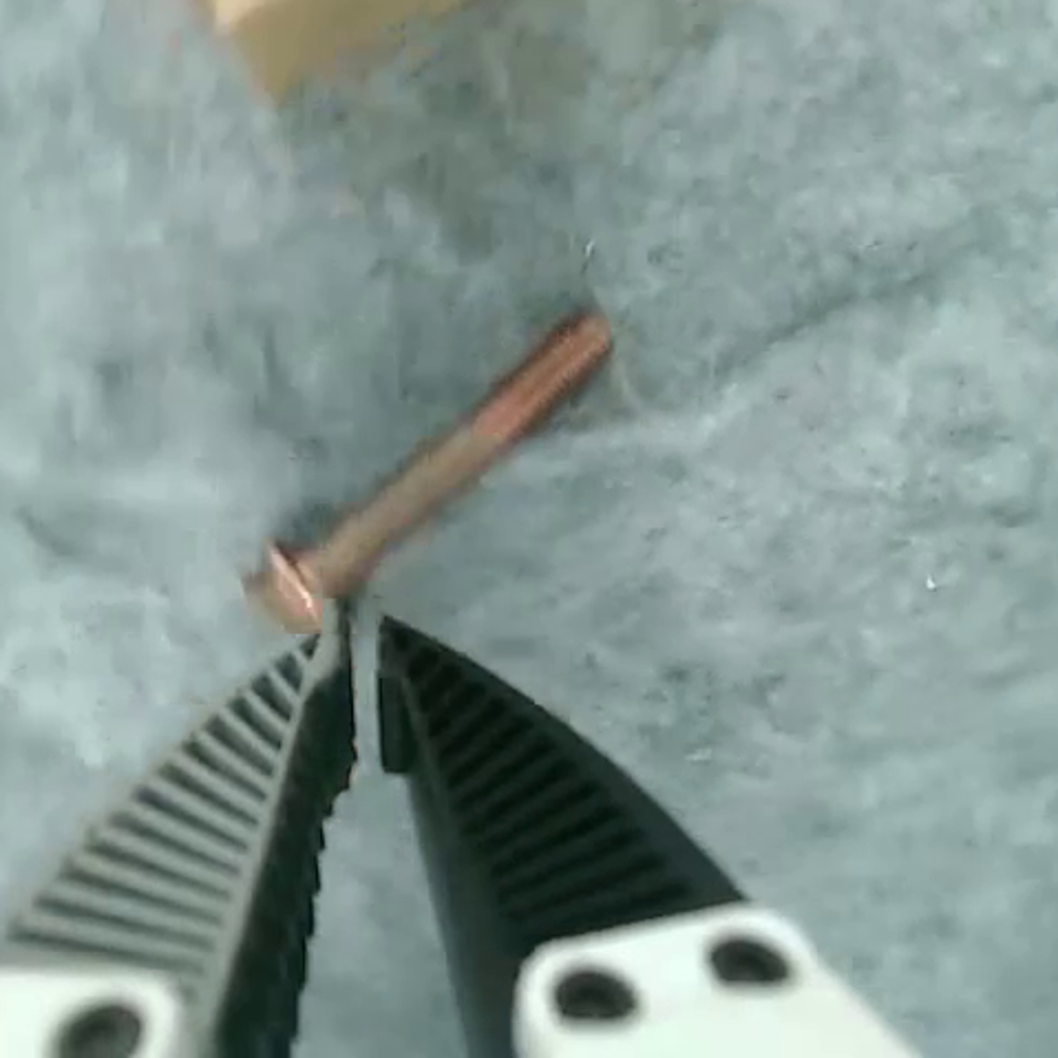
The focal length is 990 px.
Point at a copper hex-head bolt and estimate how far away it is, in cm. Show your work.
Pixel: (294, 584)
Edges: (268, 611), (586, 314)
Size in the image = √((586 - 268)² + (611 - 314)²) = 435 px
True size ≈ 7.7 cm
Distance from the camera = focal length × true size / size in the image = 990 × 7.7 / 435 = 17.5 cm
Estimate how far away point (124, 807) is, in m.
0.094
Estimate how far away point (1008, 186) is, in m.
0.174
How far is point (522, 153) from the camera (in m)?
0.175
